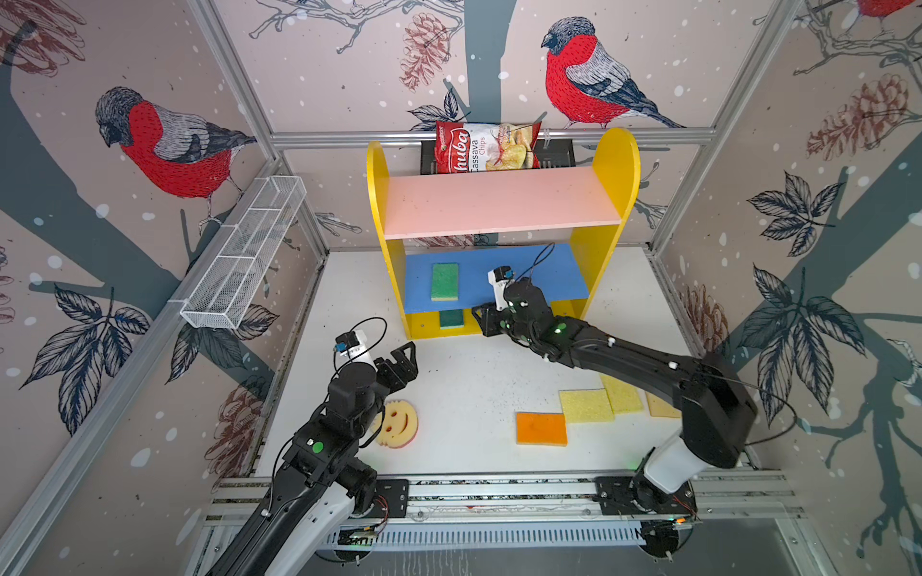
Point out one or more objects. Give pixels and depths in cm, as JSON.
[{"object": "red cassava chips bag", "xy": [461, 148], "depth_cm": 88.3}, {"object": "black wire basket", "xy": [553, 151], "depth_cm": 95.0}]
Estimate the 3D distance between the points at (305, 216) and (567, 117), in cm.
85.4
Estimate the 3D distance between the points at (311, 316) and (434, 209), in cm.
58.0
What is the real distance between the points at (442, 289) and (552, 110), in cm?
55.5
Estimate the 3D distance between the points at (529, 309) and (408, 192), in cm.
38.2
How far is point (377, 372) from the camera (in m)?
0.66
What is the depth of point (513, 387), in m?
0.91
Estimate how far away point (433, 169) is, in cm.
95.2
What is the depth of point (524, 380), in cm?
92.2
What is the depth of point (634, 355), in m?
0.53
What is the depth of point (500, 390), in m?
0.91
